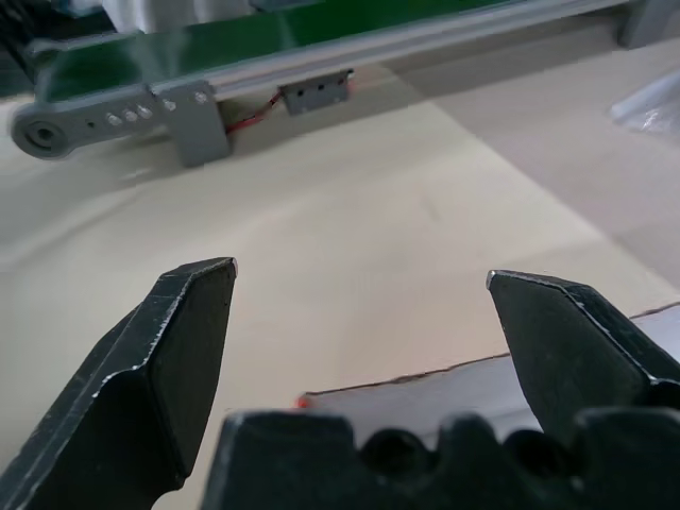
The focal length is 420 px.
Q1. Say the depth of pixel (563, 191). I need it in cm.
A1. 28.8 cm

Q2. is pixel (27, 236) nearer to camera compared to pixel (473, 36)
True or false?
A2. true

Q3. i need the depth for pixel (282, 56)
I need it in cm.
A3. 30.3 cm

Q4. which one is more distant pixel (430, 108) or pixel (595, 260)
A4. pixel (430, 108)

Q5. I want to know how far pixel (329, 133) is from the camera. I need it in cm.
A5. 34.5 cm

